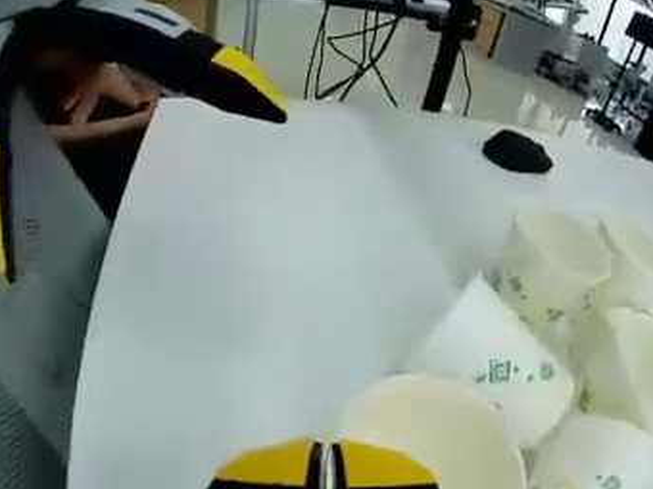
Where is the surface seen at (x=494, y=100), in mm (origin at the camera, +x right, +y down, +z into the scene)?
(1366, -1168, 2933)

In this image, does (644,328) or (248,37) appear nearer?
(644,328)

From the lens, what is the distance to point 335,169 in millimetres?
381

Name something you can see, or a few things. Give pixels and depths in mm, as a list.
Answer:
- paper cup (607,330): 177 mm

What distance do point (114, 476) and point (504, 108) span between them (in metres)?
3.304

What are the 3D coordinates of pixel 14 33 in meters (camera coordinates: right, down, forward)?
(-0.141, -0.096, 0.123)

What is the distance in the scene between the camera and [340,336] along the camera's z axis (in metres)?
0.244

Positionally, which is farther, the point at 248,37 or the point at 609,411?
the point at 248,37

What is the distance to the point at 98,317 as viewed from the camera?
218 millimetres

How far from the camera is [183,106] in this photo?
0.435 meters

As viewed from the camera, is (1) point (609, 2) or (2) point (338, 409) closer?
(2) point (338, 409)

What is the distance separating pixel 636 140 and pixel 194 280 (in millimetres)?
4189

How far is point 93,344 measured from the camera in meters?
0.204

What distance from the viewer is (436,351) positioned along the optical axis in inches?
7.32

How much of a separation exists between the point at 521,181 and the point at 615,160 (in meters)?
0.368

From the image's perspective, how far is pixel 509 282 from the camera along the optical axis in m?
0.234

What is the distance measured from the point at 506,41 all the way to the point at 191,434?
4.874 meters

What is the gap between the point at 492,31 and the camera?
389.2 centimetres
